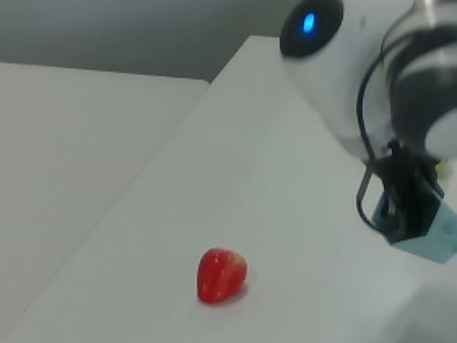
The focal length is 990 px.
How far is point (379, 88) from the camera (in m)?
0.916
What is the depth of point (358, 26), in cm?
86.3
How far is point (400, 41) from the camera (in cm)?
86.0
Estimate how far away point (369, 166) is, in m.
1.035
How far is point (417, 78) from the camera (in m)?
0.833
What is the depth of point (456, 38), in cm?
83.4
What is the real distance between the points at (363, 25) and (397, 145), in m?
0.151
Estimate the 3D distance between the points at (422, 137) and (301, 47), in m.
0.133
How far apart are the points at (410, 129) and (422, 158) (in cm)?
19.0
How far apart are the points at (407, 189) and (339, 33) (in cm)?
26.3
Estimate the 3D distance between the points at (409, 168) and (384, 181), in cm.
3.4
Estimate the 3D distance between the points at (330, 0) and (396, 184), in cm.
25.1
